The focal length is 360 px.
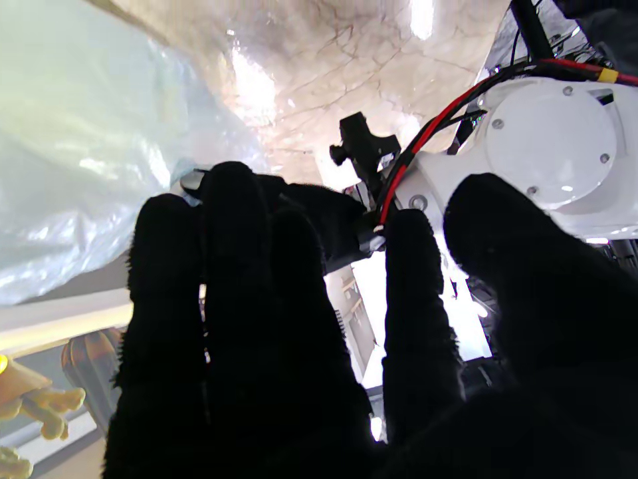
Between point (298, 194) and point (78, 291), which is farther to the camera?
point (78, 291)

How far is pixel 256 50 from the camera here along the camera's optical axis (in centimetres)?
27.0

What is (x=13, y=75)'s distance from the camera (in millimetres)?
214

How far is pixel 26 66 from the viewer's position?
21.2cm

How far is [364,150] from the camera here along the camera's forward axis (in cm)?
26.5

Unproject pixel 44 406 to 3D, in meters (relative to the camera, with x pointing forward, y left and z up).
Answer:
(0.468, 0.358, -0.218)

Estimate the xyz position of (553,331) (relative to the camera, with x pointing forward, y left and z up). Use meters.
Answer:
(0.064, -0.041, -0.016)

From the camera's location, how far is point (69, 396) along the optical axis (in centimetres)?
50.0

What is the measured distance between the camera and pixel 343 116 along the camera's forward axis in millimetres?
444

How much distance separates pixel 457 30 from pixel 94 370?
25.53 inches

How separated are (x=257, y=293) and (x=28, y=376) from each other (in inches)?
22.05

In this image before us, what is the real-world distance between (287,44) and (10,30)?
16.8 centimetres

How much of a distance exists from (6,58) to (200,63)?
0.370 feet

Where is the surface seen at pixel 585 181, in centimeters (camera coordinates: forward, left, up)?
(19.9, -14.7, 3.2)

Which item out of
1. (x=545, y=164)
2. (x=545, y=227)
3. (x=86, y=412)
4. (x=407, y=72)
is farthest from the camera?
(x=86, y=412)

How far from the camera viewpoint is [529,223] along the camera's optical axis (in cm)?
7.6

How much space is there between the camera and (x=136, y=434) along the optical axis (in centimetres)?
7.1

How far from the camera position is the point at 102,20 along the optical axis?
19.8cm

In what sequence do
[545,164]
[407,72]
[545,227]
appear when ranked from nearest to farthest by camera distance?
1. [545,227]
2. [545,164]
3. [407,72]

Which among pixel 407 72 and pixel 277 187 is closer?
pixel 277 187

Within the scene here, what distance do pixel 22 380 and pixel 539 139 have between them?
0.614 meters

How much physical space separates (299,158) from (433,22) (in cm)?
27.0

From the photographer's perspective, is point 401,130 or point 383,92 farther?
point 401,130
